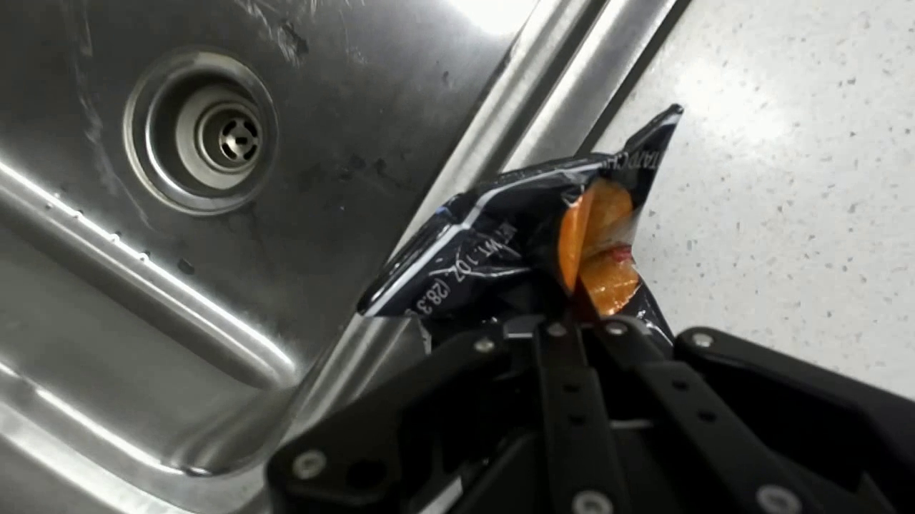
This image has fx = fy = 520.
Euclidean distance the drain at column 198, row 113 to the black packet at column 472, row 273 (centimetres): 34.4
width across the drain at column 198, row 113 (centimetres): 11.2
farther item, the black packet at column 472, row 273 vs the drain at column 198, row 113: drain
